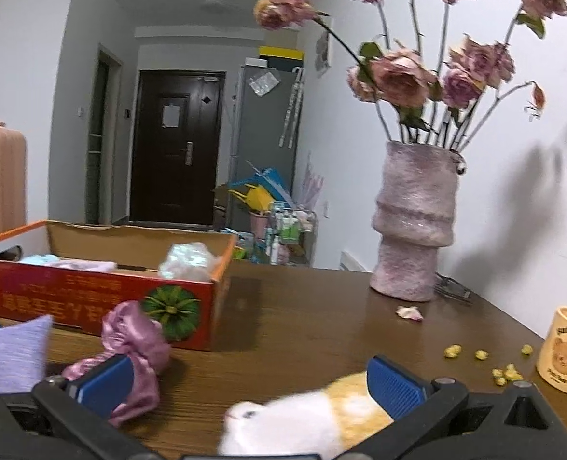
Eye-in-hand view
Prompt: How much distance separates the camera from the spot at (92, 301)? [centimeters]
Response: That's 30.1 cm.

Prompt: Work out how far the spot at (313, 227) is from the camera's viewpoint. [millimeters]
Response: About 2107 mm.

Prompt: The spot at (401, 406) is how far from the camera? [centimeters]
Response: Close to 10.2 cm.

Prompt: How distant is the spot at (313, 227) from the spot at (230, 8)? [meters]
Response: It comes to 2.999 m.

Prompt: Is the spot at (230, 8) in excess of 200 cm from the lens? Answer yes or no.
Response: yes

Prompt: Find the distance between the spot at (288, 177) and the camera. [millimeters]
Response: 3088 mm, roughly.

